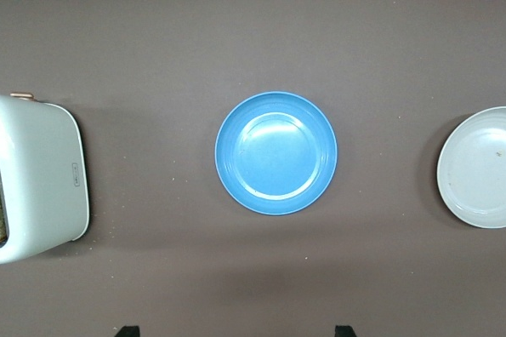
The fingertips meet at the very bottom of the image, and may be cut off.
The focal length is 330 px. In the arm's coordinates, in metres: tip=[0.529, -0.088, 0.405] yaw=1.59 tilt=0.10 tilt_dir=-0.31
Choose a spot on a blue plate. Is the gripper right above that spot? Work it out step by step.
Blue plate: pixel (276, 153)
Spot straight below the gripper: (261, 200)
Offset right in the image ≈ 0.026 m
Offset up in the image ≈ 0.078 m
Image right, in the arm's axes = (cos(yaw), sin(yaw)) = (cos(1.59), sin(1.59)) = (-0.019, 1.000)
Image up, in the arm's axes = (-sin(yaw), cos(yaw)) = (-1.000, -0.019)
Move = offset right · image right + offset up · image up = 0.026 · (-0.019, 1.000) + 0.078 · (-1.000, -0.019) = (-0.078, 0.025) m
Target = tip + move = (0.529, -0.088) + (-0.078, 0.025) = (0.451, -0.063) m
Distance to move = √((-0.078)² + 0.025²) = 0.082 m
Lined up (within 0.02 m)? 0.082 ≥ 0.02, so no
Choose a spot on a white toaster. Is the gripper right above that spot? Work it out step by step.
White toaster: pixel (35, 186)
Spot straight below the gripper: (261, 200)
Offset right in the image ≈ -0.297 m
Offset up in the image ≈ 0.045 m
Image right, in the arm's axes = (cos(yaw), sin(yaw)) = (cos(1.59), sin(1.59)) = (-0.019, 1.000)
Image up, in the arm's axes = (-sin(yaw), cos(yaw)) = (-1.000, -0.019)
Move = offset right · image right + offset up · image up = -0.297 · (-0.019, 1.000) + 0.045 · (-1.000, -0.019) = (-0.039, -0.298) m
Target = tip + move = (0.529, -0.088) + (-0.039, -0.298) = (0.490, -0.386) m
Distance to move = √((-0.039)² + (-0.298)²) = 0.301 m
Lined up (within 0.02 m)? 0.301 ≥ 0.02, so no
